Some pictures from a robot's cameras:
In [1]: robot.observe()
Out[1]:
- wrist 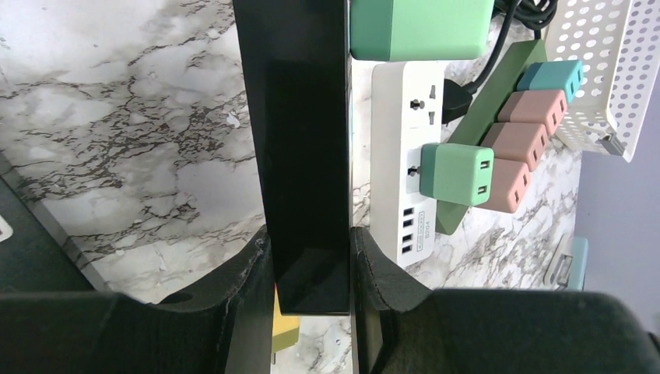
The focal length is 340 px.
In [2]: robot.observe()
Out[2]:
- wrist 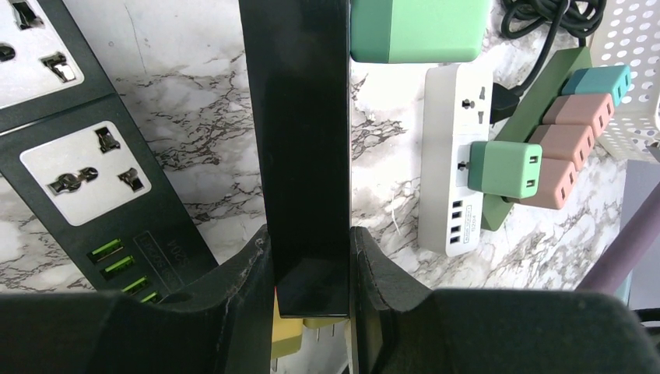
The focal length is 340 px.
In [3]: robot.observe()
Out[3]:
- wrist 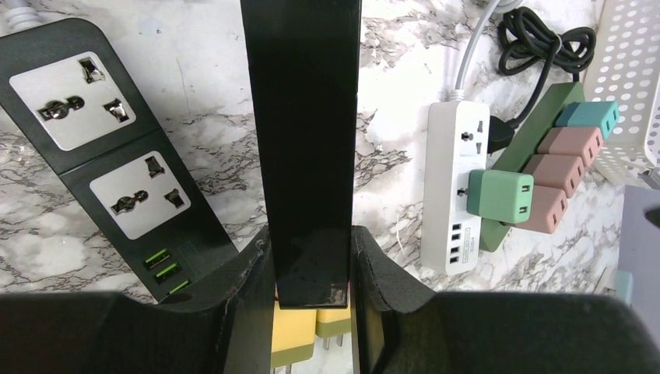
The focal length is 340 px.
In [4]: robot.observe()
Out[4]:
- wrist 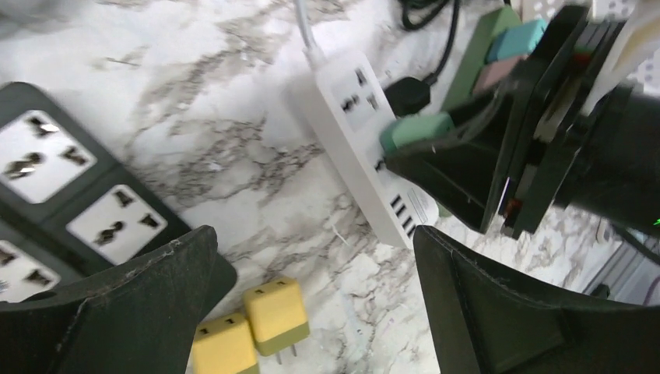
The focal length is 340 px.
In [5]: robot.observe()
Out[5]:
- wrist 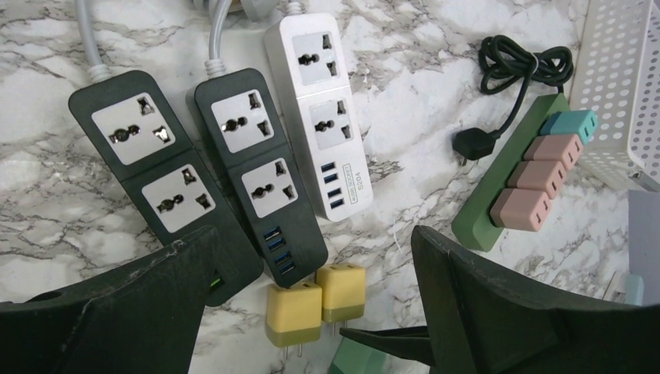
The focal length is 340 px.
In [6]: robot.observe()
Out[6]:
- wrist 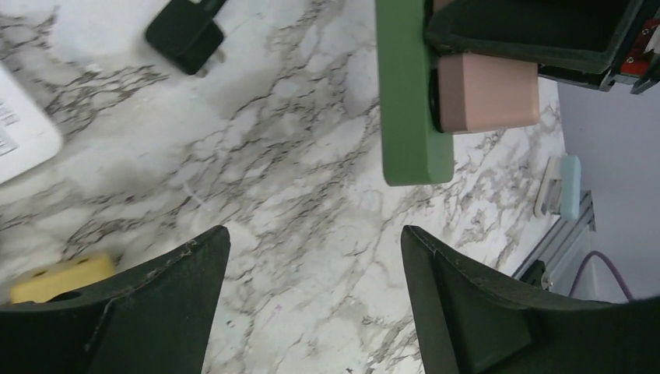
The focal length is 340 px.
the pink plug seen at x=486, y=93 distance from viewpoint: 0.162 meters.
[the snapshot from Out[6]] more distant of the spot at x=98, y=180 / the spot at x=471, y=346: The spot at x=98, y=180.
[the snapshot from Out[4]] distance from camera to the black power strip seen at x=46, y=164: 0.165 meters.
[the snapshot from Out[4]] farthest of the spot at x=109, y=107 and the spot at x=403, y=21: The spot at x=403, y=21.
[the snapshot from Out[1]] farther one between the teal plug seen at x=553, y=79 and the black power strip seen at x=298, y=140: The teal plug.
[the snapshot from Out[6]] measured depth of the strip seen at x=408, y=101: 0.182 meters.
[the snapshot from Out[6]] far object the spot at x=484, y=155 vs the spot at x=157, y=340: The spot at x=484, y=155.
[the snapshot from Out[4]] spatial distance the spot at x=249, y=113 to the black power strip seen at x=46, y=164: 0.129 meters.
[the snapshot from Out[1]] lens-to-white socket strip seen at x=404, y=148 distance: 0.248 meters.
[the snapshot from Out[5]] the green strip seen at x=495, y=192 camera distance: 0.383 meters.
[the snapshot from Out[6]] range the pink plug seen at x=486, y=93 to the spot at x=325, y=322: 0.221 meters.
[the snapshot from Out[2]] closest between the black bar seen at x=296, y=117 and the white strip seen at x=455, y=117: The black bar.
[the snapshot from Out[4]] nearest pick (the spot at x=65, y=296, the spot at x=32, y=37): The spot at x=65, y=296.
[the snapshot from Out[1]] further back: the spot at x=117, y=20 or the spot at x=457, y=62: The spot at x=457, y=62.
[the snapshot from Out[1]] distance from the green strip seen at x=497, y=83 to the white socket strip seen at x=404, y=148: 0.178 meters.
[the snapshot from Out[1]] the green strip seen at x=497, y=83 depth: 0.351 meters.
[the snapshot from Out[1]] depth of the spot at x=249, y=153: 0.205 meters.
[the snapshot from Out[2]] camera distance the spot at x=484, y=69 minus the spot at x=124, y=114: 0.134 meters.
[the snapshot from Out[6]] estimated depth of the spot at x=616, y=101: 0.518 meters.
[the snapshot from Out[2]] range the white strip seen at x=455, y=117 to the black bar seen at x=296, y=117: 0.192 meters.
